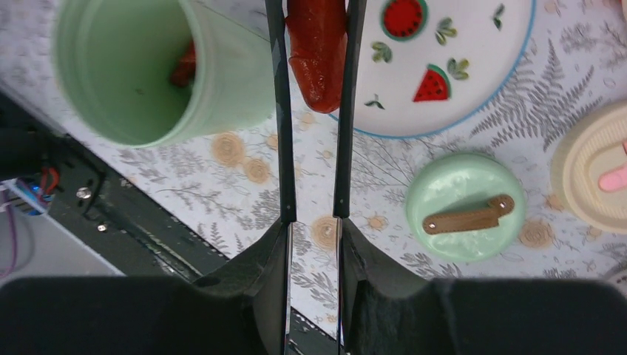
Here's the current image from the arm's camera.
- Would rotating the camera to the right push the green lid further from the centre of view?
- no
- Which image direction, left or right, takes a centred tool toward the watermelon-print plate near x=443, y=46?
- right
